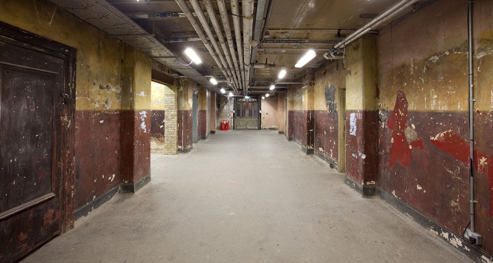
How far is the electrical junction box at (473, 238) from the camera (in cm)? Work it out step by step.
Edge pixels: (463, 232), (481, 242)
Real size ≈ 20.5 cm
Size in the image = √((481 - 463)² + (242 - 232)²) = 21 px
Focal length ≈ 210 px
Distance from the camera = focal length × real size / size in the image = 210 × 20.5 / 21 = 205.0 cm
